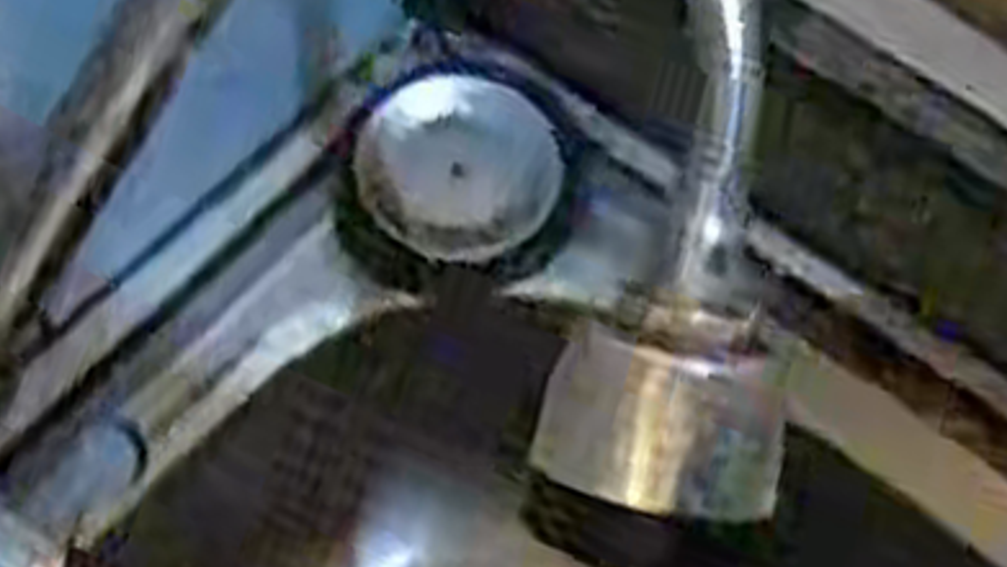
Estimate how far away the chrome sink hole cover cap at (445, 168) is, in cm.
63.7
